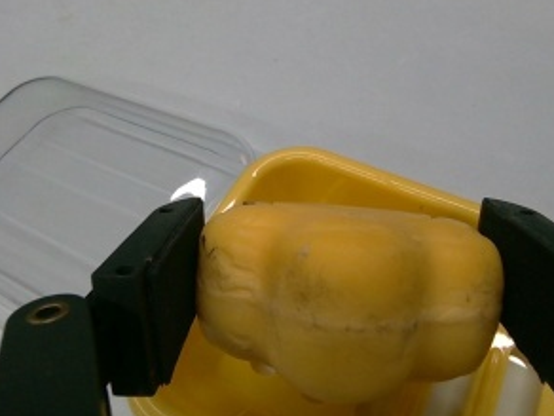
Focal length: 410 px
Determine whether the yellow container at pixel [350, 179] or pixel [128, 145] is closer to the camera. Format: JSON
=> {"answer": "yellow container at pixel [350, 179]"}
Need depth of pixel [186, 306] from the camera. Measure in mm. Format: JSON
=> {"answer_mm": 82}
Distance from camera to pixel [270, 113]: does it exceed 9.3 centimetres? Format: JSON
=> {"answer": true}
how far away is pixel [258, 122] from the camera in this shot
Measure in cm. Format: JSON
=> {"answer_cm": 19.5}
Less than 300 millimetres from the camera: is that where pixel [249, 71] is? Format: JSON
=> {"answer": true}
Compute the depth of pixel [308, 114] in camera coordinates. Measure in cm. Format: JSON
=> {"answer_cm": 19.4}
